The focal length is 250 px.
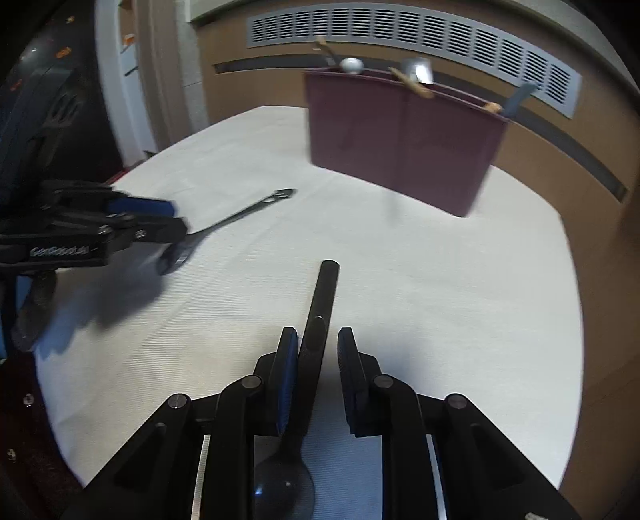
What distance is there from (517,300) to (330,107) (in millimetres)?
223

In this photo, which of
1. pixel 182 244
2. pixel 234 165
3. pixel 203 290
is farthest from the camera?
pixel 234 165

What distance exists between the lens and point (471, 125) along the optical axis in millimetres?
132

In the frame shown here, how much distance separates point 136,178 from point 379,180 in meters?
0.31

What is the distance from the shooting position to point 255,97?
0.43 meters

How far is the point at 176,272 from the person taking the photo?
0.16 m

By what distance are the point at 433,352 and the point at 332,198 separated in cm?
14.9

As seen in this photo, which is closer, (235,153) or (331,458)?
(331,458)

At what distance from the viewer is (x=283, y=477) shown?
8.1 centimetres

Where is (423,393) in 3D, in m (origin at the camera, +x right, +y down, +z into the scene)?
(0.055, 0.063, 0.109)

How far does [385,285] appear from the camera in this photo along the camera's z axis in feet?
0.50

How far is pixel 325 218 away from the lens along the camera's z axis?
0.19 m

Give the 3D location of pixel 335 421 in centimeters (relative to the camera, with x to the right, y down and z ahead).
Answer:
(0.8, 7.1, 10.3)

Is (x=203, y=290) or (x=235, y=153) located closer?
(x=203, y=290)

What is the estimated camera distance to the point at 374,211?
0.651 ft

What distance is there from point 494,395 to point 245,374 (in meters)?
0.14

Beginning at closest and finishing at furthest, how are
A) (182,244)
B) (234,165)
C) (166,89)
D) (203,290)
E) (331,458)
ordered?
1. (331,458)
2. (203,290)
3. (182,244)
4. (234,165)
5. (166,89)

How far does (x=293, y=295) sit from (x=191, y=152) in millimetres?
283

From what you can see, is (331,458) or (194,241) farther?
(194,241)

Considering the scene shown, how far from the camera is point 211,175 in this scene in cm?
23.9

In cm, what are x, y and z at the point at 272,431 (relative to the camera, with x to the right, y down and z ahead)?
(-1.4, 4.9, 6.5)

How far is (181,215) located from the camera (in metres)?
0.20

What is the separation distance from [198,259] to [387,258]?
13.4 centimetres
